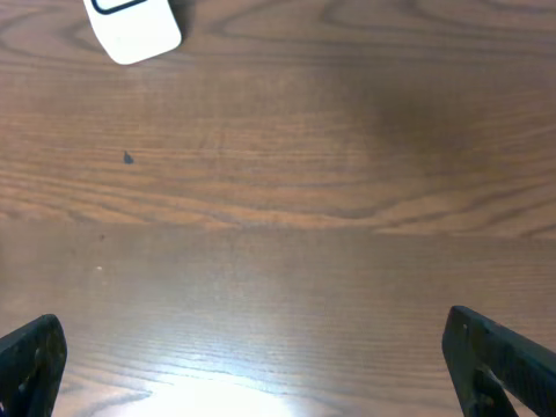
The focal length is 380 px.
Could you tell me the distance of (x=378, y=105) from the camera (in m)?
0.424

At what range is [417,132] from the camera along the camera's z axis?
417 mm

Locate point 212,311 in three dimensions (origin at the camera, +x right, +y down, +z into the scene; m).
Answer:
(-0.070, 0.109, 0.396)

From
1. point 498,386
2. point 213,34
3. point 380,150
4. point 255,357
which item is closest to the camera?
point 498,386

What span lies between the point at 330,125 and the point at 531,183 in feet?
0.690

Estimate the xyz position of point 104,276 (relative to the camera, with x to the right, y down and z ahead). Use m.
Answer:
(-0.195, 0.076, 0.408)

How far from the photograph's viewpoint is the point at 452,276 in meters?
0.390

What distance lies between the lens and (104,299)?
1.324ft

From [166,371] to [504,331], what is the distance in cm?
37.8

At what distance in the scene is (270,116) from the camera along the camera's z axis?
0.430m

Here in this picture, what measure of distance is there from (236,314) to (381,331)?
0.147 metres

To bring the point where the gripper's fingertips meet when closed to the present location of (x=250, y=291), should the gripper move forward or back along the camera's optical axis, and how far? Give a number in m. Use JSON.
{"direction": "forward", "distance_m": 0.303}

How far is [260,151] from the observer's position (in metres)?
0.423

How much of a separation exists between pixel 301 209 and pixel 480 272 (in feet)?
0.613

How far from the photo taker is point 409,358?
14.89 inches

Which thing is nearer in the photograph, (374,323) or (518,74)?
(374,323)

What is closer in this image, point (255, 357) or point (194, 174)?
point (255, 357)

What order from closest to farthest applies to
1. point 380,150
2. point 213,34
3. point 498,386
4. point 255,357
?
point 498,386 < point 255,357 < point 380,150 < point 213,34

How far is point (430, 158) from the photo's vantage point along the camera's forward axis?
0.411 m

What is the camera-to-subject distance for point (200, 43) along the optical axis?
1.478 ft

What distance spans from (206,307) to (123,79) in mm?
294

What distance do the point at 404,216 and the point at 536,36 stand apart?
0.805 feet

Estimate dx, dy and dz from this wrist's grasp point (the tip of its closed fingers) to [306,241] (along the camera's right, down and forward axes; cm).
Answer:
(3.7, 0.0, 30.9)

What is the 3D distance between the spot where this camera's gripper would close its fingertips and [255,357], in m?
0.314

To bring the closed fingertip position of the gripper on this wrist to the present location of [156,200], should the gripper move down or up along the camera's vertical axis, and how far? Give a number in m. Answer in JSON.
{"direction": "up", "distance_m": 0.043}

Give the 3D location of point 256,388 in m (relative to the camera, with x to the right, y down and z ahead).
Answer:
(-0.022, 0.183, 0.380)

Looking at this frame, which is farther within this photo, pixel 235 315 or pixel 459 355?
pixel 235 315
